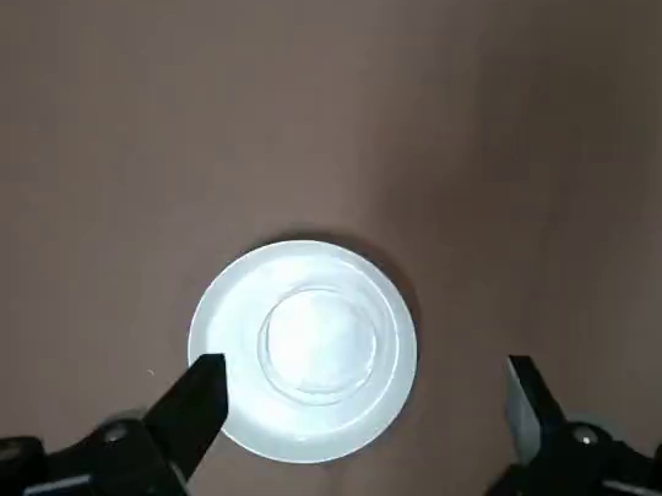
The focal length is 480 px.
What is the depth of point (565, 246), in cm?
40.1
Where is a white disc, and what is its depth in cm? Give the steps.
Pixel: (311, 327)
Edge pixels: (256, 250), (354, 449)
Apparent span = √((354 - 256)² + (449 - 250)²) = 222 px
Physical span ≈ 18.1 cm
Depth = focal length × physical span / apparent span = 480 × 18.1 / 222 = 39.1 cm
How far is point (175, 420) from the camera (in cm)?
10.9
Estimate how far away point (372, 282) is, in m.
0.384
